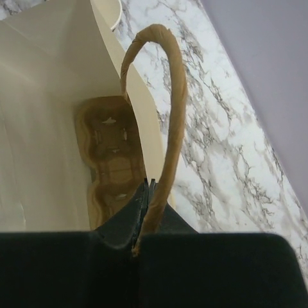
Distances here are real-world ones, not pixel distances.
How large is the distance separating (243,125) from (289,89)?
118 mm

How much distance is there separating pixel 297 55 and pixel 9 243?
21.84 inches

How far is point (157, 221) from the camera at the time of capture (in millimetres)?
89

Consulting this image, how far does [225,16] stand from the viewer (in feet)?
1.84

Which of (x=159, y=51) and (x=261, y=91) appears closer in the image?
(x=159, y=51)

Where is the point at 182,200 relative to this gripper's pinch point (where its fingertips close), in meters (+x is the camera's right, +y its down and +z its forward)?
(0.059, 0.069, 0.337)

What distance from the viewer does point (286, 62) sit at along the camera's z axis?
1.592ft

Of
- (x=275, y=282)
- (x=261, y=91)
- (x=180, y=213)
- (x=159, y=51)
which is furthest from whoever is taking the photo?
(x=261, y=91)

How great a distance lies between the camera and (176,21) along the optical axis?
554 mm

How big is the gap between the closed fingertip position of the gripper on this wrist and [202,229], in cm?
37.6

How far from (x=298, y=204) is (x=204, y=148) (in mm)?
285

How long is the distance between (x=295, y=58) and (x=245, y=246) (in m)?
0.54

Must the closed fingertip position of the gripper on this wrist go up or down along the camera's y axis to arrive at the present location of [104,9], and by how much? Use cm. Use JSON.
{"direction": "up", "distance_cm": 21.3}

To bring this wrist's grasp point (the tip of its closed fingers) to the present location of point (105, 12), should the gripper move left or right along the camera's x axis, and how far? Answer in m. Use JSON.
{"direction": "left", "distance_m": 0.061}

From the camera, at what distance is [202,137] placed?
0.53 meters

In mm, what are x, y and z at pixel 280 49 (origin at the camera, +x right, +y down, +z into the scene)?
(250, -205, 486)

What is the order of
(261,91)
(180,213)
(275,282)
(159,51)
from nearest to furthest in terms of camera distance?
(275,282) → (180,213) → (159,51) → (261,91)

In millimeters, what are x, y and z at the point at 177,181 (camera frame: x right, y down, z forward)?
(46, 53, 489)

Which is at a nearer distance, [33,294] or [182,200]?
[33,294]

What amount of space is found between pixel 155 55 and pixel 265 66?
0.23 metres

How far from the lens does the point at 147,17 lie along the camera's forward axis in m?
0.53

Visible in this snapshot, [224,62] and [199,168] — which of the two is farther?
[224,62]

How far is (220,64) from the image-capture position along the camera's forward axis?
0.58m

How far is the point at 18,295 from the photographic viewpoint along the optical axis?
3.0cm

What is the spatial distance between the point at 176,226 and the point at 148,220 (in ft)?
0.04

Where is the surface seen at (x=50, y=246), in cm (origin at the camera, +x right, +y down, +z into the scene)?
(-1.4, 1.2, 3.3)

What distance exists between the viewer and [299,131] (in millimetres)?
524
